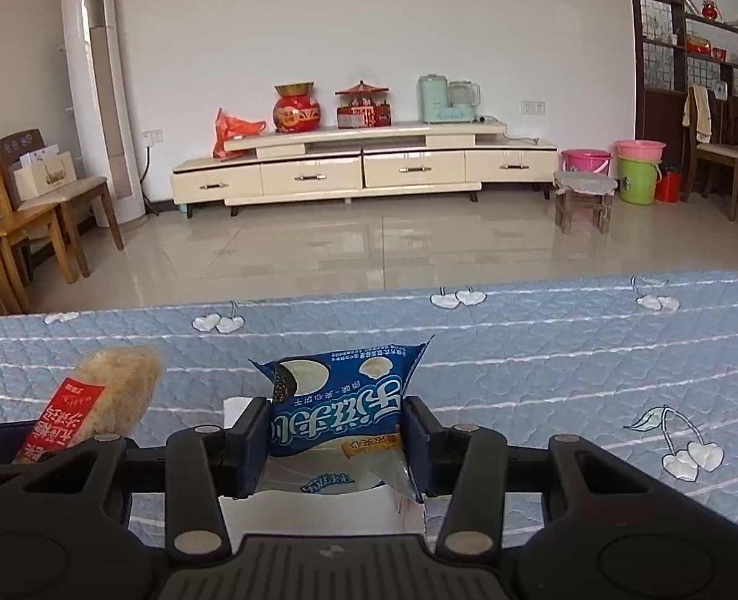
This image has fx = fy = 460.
**Question:** The surface at x=635, y=50 is how far from the camera, in centimetres?
**Answer:** ~209 cm

**Question:** The surface at x=58, y=215 is how far from the camera, in centimetres?
**Answer:** ~199 cm

**Question:** The surface at x=404, y=133 is how far from the camera, in centimetres?
**Answer:** ~230 cm

**Question:** The surface at x=78, y=349 is how far from the camera, in centimetres?
**Answer:** ~44 cm

**Question:** The surface at x=658, y=305 is how far from the camera, in centimetres?
**Answer:** ~43 cm

**Question:** The surface at x=292, y=194 is how far from the camera, in centimetres?
**Answer:** ~252 cm

**Question:** Tell me the distance between the camera and the surface at x=310, y=58. Report lengths in centimetres.
**Answer:** ~236 cm

